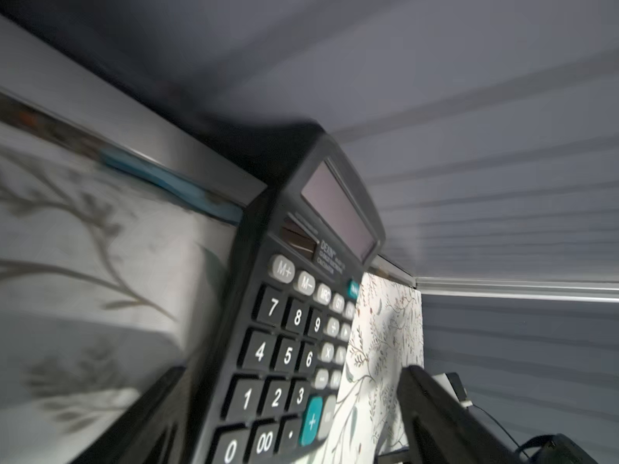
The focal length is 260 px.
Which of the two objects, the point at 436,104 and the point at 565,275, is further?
the point at 565,275

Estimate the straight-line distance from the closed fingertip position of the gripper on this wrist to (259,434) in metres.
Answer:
0.031

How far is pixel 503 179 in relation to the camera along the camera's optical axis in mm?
167

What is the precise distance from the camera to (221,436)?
0.298ft

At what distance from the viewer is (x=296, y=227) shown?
115mm

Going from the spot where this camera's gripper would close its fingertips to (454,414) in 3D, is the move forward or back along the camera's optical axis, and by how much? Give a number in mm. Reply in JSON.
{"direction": "back", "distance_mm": 22}

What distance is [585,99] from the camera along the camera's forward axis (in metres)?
0.104

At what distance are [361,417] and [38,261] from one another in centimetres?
28.2

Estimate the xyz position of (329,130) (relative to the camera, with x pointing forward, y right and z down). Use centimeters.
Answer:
(12.5, 0.9, -4.5)

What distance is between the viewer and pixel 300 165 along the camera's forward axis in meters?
0.111

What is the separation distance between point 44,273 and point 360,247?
135 millimetres

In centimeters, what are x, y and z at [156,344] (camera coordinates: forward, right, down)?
(8.7, -5.4, 3.7)

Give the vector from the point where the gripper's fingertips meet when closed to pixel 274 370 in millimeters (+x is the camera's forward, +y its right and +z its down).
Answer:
(15, -8, 5)

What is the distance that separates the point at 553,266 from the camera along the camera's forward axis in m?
0.447

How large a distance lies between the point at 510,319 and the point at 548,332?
67 millimetres

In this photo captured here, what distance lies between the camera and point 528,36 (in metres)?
0.078

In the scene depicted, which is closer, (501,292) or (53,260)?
(53,260)

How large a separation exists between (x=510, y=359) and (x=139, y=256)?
0.809 meters

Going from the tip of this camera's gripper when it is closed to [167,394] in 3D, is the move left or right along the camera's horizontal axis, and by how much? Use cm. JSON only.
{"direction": "left", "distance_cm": 3.7}

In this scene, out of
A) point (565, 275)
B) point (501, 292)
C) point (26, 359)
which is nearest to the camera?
point (26, 359)

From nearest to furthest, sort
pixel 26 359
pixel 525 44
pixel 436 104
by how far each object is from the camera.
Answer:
1. pixel 26 359
2. pixel 525 44
3. pixel 436 104

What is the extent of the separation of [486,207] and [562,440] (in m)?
0.278

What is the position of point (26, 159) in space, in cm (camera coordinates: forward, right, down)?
(6.1, -7.3, -1.7)

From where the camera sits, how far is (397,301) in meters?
0.432

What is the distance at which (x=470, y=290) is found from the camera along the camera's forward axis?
2.282ft

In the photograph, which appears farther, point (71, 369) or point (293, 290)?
point (293, 290)

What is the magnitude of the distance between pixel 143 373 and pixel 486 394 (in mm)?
797
